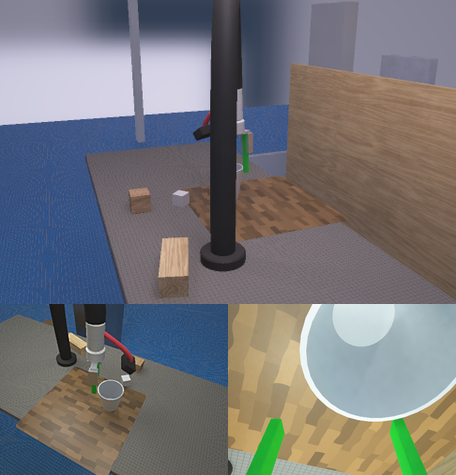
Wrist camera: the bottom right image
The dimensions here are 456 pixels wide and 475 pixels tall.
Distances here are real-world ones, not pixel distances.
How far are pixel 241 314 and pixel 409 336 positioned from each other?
14.0 centimetres

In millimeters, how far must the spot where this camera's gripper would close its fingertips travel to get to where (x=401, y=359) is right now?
70

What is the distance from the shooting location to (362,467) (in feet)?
0.971

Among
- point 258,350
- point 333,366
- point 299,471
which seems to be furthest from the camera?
point 299,471

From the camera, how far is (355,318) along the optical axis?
0.158 m

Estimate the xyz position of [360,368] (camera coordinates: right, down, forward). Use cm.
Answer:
(1.5, -1.7, 14.8)

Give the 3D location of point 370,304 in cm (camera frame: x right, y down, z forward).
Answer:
(2.4, -7.1, 15.2)

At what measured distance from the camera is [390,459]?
0.287 metres

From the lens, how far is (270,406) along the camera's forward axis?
215 millimetres

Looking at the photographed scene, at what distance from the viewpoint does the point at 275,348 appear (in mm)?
174

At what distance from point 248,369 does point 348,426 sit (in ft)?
0.449

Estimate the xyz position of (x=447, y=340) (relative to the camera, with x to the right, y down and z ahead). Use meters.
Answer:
(0.059, -0.027, 0.102)

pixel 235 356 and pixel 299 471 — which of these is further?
pixel 299 471

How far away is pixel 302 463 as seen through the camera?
0.282m

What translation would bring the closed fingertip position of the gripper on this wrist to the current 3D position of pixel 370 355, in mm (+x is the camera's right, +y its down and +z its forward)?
(28, -56, 38)

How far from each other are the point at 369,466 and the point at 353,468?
0.084ft

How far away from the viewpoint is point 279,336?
0.168 m

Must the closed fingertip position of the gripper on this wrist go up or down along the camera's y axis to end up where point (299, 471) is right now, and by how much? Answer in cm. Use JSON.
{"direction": "down", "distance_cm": 10.8}

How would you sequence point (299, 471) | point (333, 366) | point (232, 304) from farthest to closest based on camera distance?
point (299, 471) > point (232, 304) > point (333, 366)

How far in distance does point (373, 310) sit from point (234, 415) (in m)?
0.195

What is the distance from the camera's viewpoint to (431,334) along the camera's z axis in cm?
11.4

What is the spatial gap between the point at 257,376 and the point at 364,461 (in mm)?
203

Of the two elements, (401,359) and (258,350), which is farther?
(258,350)

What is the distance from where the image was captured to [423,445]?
0.889 feet

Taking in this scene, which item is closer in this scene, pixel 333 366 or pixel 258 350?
pixel 333 366

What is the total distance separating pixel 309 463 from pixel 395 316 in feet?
0.782

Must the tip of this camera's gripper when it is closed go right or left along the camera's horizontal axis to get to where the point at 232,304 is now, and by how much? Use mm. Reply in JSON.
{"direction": "left", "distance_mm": 88}
